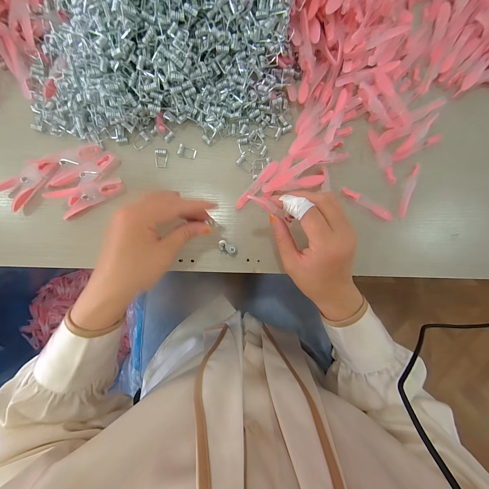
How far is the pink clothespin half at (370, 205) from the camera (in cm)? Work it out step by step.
Edge pixels: (341, 189), (392, 219)
Real size ≈ 7.8 cm
Size in the image = sqrt((392 - 341)^2 + (219 - 189)^2) = 59 px
Focal length ≈ 240 px
Depth = focal length * real size / size in the image = 240 * 7.8 / 59 = 31.7 cm
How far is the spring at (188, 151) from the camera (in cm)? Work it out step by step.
Edge pixels: (177, 149), (196, 155)
Real size ≈ 2.6 cm
Size in the image = sqrt((196 - 177)^2 + (155 - 149)^2) = 20 px
Depth = focal length * real size / size in the image = 240 * 2.6 / 20 = 31.2 cm
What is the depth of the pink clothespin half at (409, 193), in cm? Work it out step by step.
Edge pixels: (417, 162), (399, 215)
Real size ≈ 7.4 cm
Size in the image = sqrt((417 - 399)^2 + (215 - 162)^2) = 56 px
Depth = focal length * real size / size in the image = 240 * 7.4 / 56 = 31.7 cm
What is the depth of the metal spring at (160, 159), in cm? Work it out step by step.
Edge pixels: (161, 149), (161, 168)
Real size ≈ 2.4 cm
Size in the image = 168 - 149 = 19 px
Depth = focal length * real size / size in the image = 240 * 2.4 / 19 = 30.3 cm
